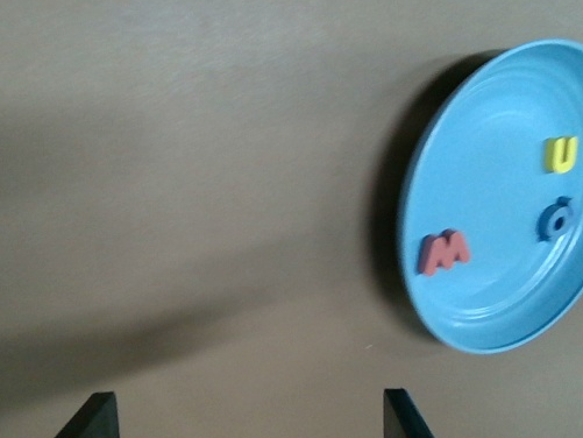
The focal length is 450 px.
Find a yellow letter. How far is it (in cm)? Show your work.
Location: (563, 153)
Edge pixels: (560, 136), (560, 172)
Size in the image = 172 − 136 = 36 px
Actual size ≈ 2.4 cm
Distance = focal length × actual size / size in the image = 450 × 2.4 / 36 = 30.0 cm
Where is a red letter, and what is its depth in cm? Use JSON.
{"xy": [445, 252], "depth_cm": 27.6}
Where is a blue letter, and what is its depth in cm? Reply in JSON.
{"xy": [554, 220], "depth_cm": 31.1}
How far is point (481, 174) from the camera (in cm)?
28.1
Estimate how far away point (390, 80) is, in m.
0.240
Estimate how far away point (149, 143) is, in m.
0.198
